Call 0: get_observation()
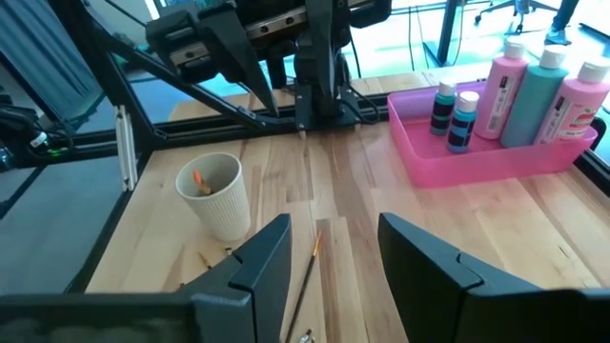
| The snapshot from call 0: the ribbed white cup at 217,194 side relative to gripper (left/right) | Left |
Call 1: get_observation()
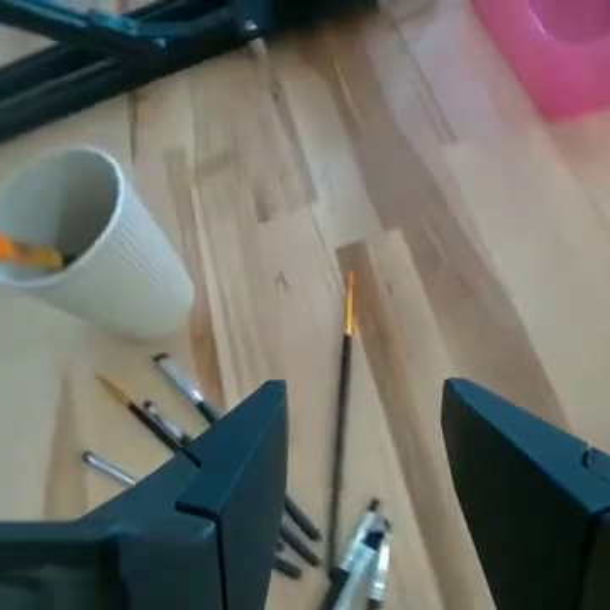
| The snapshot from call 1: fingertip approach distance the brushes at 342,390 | 17.7 centimeters |
